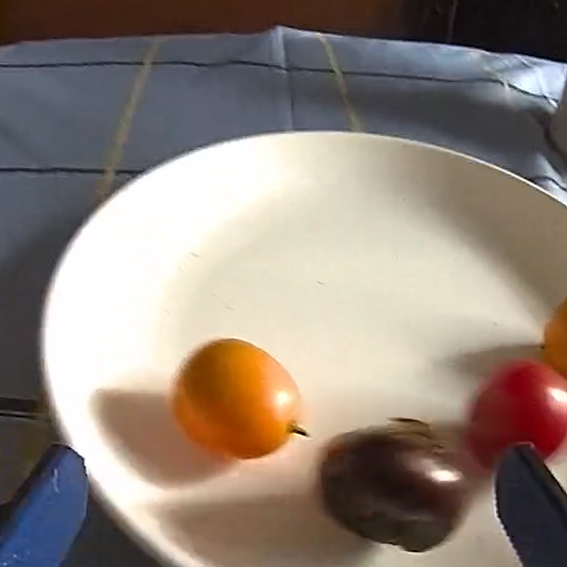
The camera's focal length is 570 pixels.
Prompt: What width must the gripper clear to close on the smooth round orange fruit at (238, 403)? Reply in plain English.
Response: Roughly 0.035 meters.

Prompt: Hey, which is nearer the camera, the smooth round orange fruit at (238, 403) or the wide white ceramic plate? Reply in plain English.
Response: The closer one is the smooth round orange fruit.

